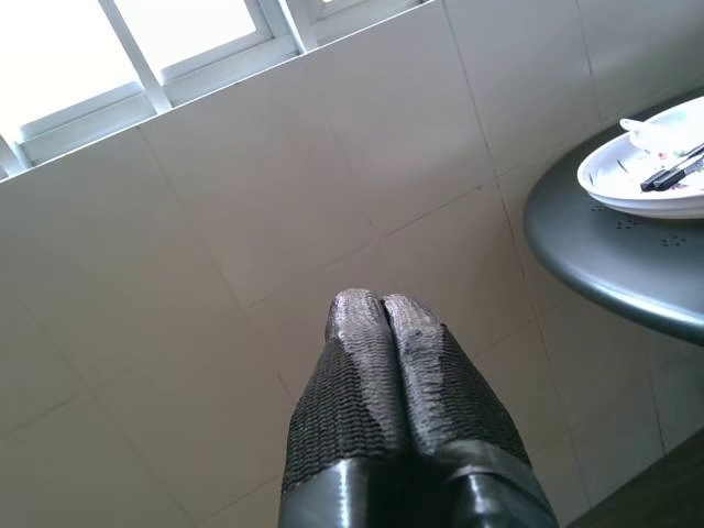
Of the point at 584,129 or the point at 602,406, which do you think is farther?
the point at 602,406

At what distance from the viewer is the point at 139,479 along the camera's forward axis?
545mm

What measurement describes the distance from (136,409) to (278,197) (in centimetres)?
29.9

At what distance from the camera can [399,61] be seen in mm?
529

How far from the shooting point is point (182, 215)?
485 mm

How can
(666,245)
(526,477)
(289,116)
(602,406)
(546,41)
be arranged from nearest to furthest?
(526,477)
(666,245)
(289,116)
(546,41)
(602,406)

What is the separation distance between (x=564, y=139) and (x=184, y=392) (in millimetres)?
613

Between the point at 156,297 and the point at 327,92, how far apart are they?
0.300 metres

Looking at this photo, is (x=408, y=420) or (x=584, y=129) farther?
(x=584, y=129)

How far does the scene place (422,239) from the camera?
594 millimetres

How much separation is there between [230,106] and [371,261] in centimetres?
24.6

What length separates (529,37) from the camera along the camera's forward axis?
581 millimetres

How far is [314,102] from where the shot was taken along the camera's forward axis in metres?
0.505

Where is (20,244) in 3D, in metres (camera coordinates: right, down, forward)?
(-0.334, -0.018, 0.443)

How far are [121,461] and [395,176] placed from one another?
47.9 cm

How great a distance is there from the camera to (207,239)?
1.639 feet

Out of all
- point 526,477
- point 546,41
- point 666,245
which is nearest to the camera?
point 526,477

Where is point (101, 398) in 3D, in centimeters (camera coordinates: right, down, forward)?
(-28.8, 15.5, 50.5)

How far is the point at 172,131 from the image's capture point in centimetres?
46.2

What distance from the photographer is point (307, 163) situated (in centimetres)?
51.8

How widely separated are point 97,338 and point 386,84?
43.7cm

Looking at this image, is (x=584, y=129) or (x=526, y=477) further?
(x=584, y=129)

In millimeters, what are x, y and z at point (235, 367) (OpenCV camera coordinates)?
(-146, 129, 548)
